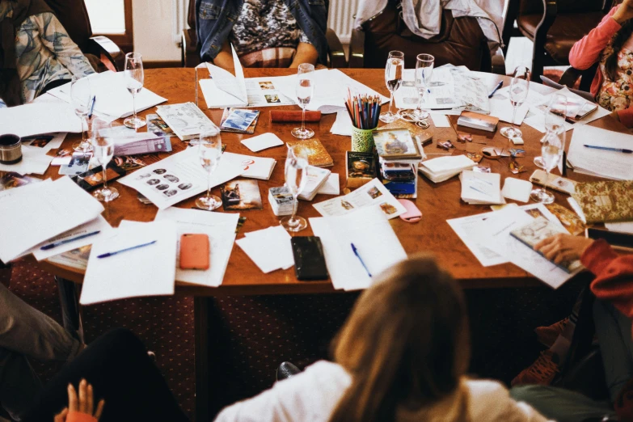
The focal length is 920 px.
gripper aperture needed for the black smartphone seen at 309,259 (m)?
About 0.070 m

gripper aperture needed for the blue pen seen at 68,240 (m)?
About 0.010 m

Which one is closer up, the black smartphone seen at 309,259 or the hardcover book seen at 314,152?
The black smartphone

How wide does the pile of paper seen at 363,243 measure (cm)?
About 20.9 cm

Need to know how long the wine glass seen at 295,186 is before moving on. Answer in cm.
About 20.6 cm

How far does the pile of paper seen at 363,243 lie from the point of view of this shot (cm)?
About 224.6 cm

